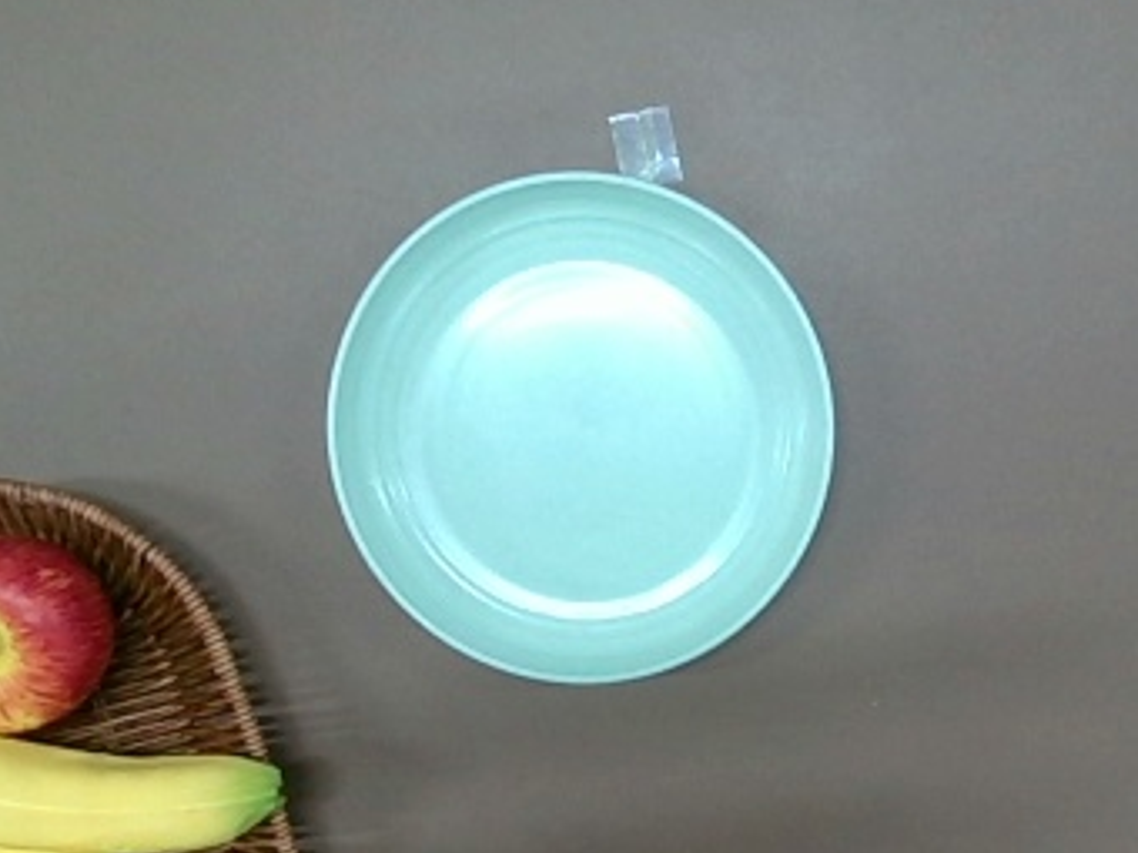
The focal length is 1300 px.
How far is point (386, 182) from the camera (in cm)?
50.9
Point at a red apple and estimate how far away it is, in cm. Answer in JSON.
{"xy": [1, 620], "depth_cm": 47.5}
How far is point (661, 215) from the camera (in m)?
0.500
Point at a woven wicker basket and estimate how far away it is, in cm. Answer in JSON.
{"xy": [172, 694], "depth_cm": 53.7}
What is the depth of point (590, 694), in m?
0.545
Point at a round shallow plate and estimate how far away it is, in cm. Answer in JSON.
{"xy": [580, 386], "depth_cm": 51.8}
